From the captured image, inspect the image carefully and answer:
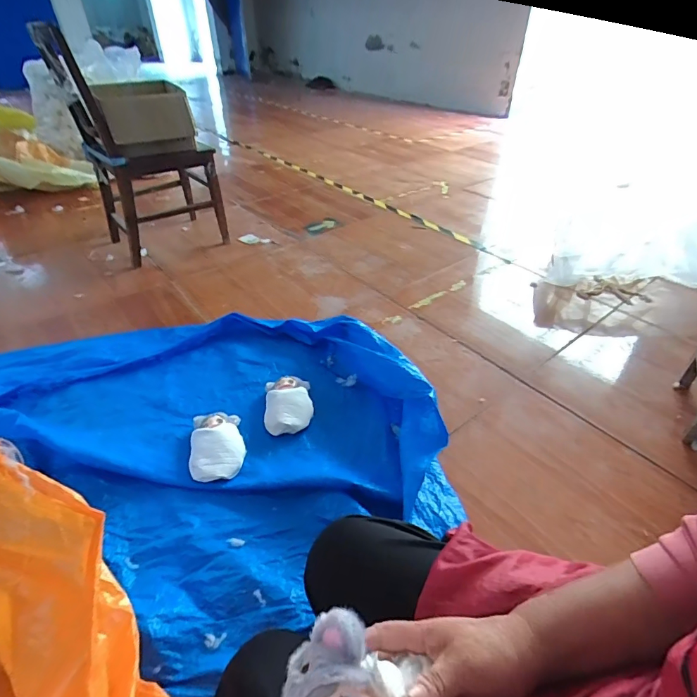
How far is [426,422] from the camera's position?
0.950 meters

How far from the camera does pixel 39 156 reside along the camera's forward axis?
76.51 inches

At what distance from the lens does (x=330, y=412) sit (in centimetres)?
112.7

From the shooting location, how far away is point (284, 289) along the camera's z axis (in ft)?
4.840

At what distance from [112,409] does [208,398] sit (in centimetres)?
23.9

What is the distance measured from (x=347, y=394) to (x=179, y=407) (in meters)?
0.455

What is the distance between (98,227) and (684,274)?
8.326 ft

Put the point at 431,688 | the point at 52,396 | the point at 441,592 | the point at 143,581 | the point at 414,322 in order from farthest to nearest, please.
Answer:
1. the point at 414,322
2. the point at 52,396
3. the point at 143,581
4. the point at 441,592
5. the point at 431,688

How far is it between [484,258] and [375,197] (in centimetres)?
73.0

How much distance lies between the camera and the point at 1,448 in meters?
0.524

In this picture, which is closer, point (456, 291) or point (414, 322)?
point (414, 322)

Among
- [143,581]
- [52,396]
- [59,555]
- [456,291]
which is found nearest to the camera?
[59,555]

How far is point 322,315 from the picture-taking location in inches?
56.65

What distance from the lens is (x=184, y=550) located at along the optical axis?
806 millimetres

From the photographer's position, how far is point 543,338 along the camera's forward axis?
142.8 centimetres

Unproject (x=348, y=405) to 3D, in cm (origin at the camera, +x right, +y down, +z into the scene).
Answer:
(0.1, 15.9, 113.2)

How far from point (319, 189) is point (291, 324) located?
117.4cm

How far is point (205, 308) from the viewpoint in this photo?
1.427 metres

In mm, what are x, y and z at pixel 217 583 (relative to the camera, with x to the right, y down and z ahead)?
(-239, 429, 748)

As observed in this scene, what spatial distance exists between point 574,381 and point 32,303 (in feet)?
5.593

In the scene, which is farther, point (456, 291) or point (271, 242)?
point (271, 242)

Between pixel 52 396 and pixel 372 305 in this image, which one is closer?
pixel 52 396

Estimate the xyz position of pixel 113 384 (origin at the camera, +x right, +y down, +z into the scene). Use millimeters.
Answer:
(-654, 99, 1141)
